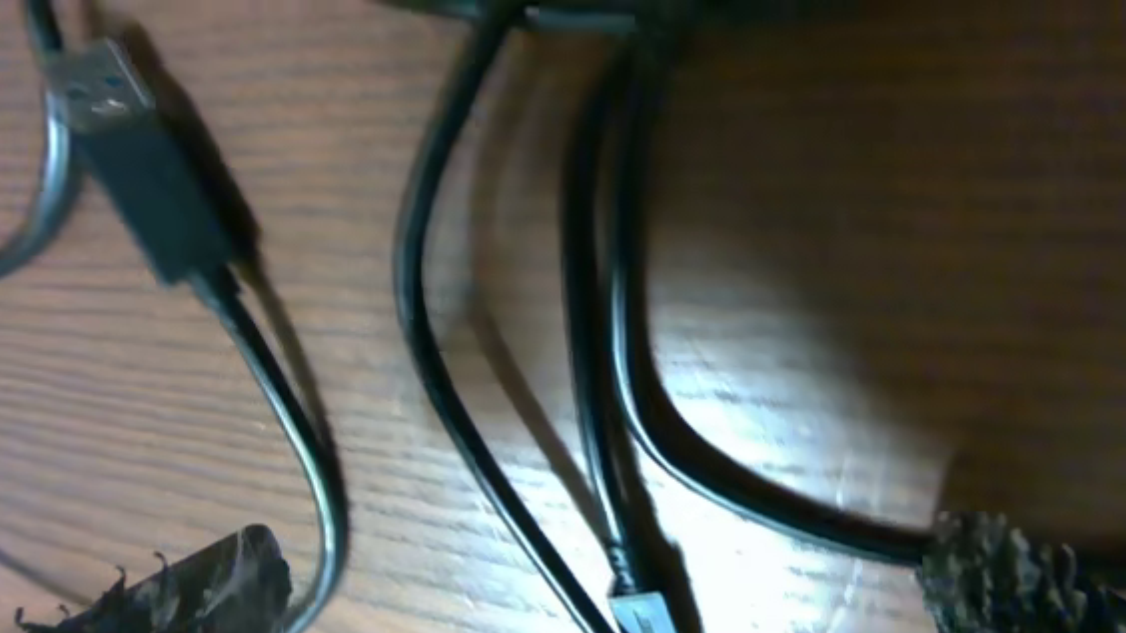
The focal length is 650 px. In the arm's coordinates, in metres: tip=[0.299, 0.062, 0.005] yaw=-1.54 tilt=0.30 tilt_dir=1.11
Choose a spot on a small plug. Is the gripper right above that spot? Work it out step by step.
Small plug: pixel (649, 630)
Where the gripper would land: (621, 536)
Error right in the picture: about 0.005 m
Error up in the picture: about -0.017 m
Picture right, in the arm's axes = (cos(yaw), sin(yaw)) = (cos(-1.54), sin(-1.54)) = (0.031, -1.000)
Picture up, in the arm's axes = (-sin(yaw), cos(yaw)) = (1.000, 0.031)
Move = error right * picture right + error up * picture up = 0.005 * (0.031, -1.000) + (-0.017) * (1.000, 0.031) = (-0.017, -0.006) m
Goal = tip + move = (0.299, 0.062) + (-0.017, -0.006) = (0.282, 0.056) m
Distance to move = sqrt((-0.017)^2 + (-0.006)^2) = 0.018 m
Lined up (within 0.02 m)? 0.018 < 0.02, so yes
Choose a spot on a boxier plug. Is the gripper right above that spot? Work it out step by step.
Boxier plug: pixel (148, 148)
Where the gripper would land: (621, 536)
Error right in the picture: about -0.081 m
Error up in the picture: about 0.063 m
Picture right, in the arm's axes = (cos(yaw), sin(yaw)) = (cos(-1.54), sin(-1.54)) = (0.031, -1.000)
Picture up, in the arm's axes = (-sin(yaw), cos(yaw)) = (1.000, 0.031)
Move = error right * picture right + error up * picture up = -0.081 * (0.031, -1.000) + 0.063 * (1.000, 0.031) = (0.060, 0.083) m
Goal = tip + move = (0.299, 0.062) + (0.060, 0.083) = (0.359, 0.145) m
Distance to move = sqrt(0.060^2 + 0.083^2) = 0.102 m
Lined up (within 0.02 m)? 0.102 >= 0.02, so no
